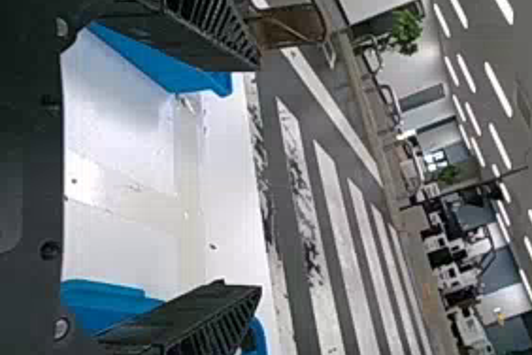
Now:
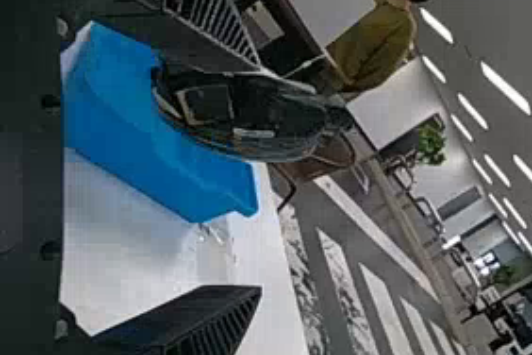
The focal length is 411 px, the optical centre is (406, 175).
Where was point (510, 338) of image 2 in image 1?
[440, 231]
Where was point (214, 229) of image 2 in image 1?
[188, 101]
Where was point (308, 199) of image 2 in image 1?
[271, 67]
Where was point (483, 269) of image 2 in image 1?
[431, 165]
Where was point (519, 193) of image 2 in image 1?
[482, 101]
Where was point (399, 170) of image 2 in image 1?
[368, 52]
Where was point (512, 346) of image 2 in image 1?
[440, 237]
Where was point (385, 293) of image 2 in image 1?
[333, 171]
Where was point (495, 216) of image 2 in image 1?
[453, 117]
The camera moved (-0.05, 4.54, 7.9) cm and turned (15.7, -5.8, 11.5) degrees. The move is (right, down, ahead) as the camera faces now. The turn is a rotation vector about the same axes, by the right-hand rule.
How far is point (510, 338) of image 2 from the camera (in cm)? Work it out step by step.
Match in image 1: (440, 231)
Lens distortion: small
Corrected for the turn = (440, 231) rotated by (-15.7, 5.8, -11.5) degrees = (510, 341)
Shift in y = 341 - 338 = 3 px, too small to triangulate
Depth ~ 714.1 cm
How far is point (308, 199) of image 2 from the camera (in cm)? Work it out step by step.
Match in image 1: (271, 67)
Lens distortion: small
Corrected for the turn = (271, 67) rotated by (-15.7, 5.8, -11.5) degrees = (312, 206)
Shift in y = 206 - 199 = 7 px, too small to triangulate
Depth ~ 370.2 cm
